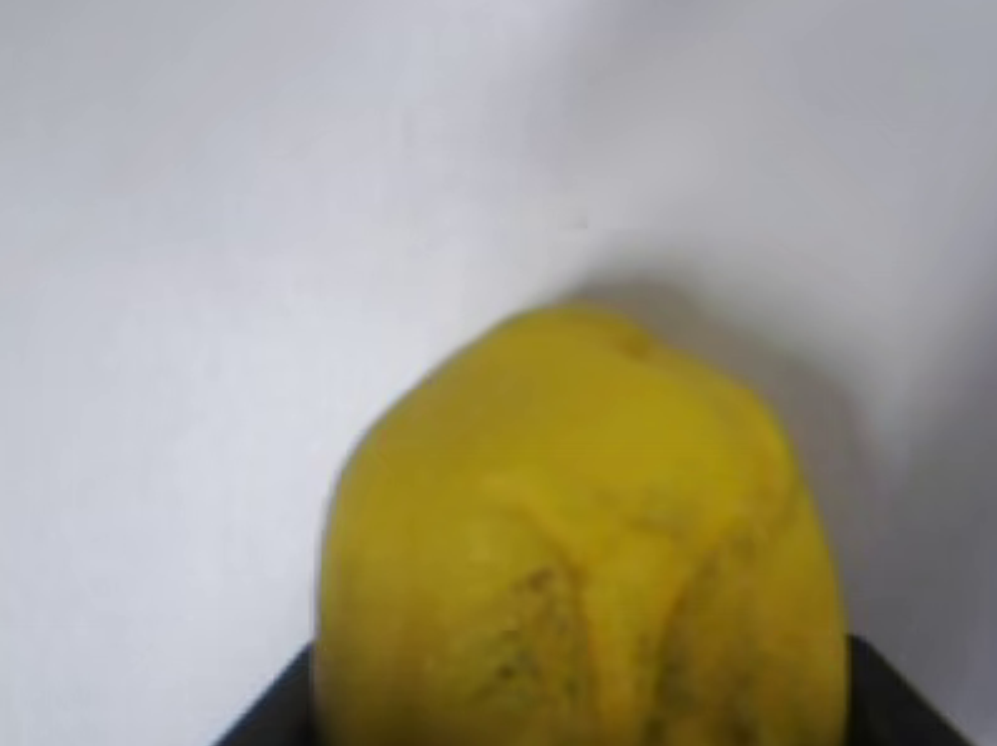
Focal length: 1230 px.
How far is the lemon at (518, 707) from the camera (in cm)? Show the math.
Real size ≈ 4.2 cm
Opposite edges: (320, 707), (845, 707)
Size in pixels = 845 − 320 = 525 px
Depth = focal length × real size / size in pixels = 1230 × 4.2 / 525 = 9.8 cm
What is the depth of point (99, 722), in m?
0.157
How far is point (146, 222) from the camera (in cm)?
13.5
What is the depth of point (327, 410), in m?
0.139
